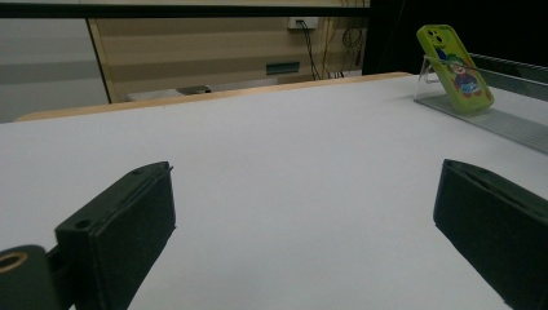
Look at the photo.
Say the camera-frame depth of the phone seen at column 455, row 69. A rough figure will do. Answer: 40 cm
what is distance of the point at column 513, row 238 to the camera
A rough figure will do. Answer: 7 cm
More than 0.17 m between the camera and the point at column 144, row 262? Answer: no
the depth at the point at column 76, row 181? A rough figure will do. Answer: 25 cm
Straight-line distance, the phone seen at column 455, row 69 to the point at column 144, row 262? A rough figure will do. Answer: 46 cm
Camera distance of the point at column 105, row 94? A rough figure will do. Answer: 129 cm
